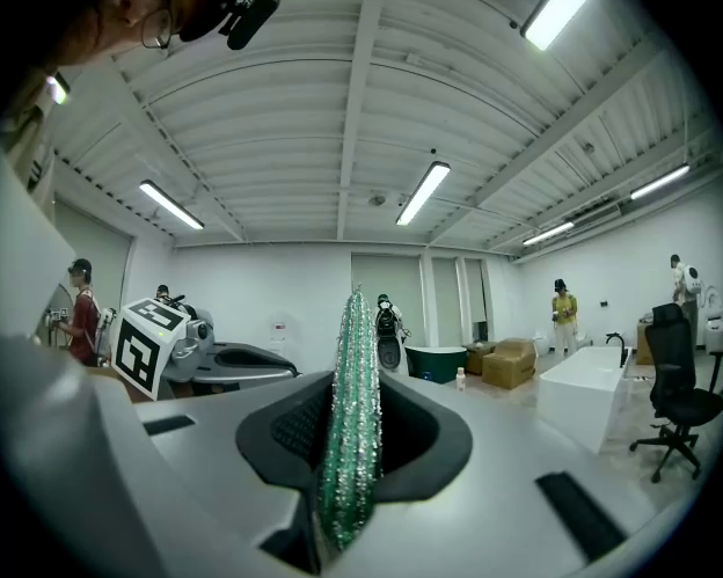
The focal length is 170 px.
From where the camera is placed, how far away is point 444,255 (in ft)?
12.55

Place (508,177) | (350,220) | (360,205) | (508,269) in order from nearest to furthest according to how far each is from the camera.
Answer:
(508,177), (360,205), (350,220), (508,269)

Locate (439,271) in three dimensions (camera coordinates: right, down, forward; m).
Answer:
(1.804, -0.400, 3.828)

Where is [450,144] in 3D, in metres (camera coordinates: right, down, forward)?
(0.912, -1.490, 1.377)

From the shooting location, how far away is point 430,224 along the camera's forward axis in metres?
3.10

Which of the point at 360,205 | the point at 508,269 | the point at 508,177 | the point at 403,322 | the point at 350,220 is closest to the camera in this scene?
the point at 508,177

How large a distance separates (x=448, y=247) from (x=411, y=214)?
2.17m

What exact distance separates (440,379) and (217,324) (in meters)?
4.25

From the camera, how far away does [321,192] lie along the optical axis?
218.9 centimetres

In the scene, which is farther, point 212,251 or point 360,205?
point 212,251

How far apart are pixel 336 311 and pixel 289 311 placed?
34.78 inches

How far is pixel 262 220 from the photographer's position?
8.921 feet

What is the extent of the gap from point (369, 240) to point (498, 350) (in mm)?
3176

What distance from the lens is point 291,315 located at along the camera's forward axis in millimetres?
3074

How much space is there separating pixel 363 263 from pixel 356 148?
2.28 meters

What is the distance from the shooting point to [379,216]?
283.5 cm

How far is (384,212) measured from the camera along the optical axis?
107.95 inches

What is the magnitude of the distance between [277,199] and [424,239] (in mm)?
2877

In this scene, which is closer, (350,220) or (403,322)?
(350,220)

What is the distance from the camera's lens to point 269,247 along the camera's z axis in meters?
3.23

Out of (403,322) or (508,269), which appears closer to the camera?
(403,322)

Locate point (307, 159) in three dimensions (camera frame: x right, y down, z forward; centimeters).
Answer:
(-58.4, -140.7, 159.6)

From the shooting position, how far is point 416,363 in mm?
2866
